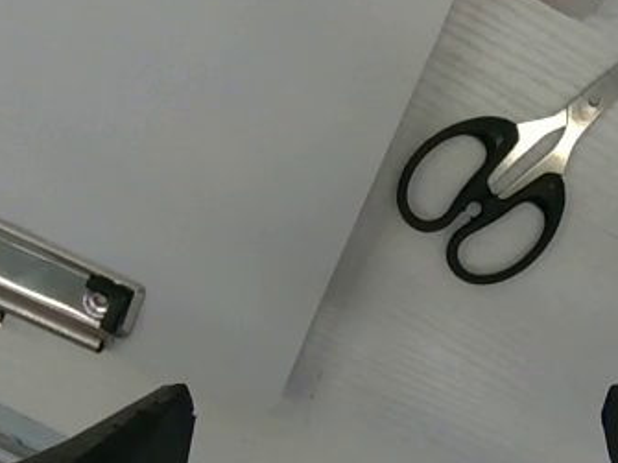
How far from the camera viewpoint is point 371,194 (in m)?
0.27

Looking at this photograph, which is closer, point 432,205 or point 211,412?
point 432,205

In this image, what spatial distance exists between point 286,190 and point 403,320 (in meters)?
0.06

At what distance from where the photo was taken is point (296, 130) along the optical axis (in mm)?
264

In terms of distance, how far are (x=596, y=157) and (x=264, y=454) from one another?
0.17 m

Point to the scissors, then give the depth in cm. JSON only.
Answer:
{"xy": [499, 192], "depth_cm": 25.6}

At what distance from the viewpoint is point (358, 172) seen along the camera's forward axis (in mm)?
263

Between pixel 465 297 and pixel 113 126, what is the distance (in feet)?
0.46

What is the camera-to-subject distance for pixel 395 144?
0.26m

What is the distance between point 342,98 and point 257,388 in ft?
0.37

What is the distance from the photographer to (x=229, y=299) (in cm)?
27.8

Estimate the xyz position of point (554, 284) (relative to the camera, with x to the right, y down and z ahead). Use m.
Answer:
(0.092, 0.020, 0.262)

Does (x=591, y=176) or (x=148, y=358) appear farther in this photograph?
(x=148, y=358)

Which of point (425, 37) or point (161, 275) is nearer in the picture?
point (425, 37)

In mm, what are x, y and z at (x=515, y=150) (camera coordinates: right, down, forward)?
(73, -29, 254)

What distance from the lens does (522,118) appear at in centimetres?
25.5

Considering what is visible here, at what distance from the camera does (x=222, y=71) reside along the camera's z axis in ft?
0.87

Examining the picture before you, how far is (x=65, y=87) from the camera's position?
27.2 cm
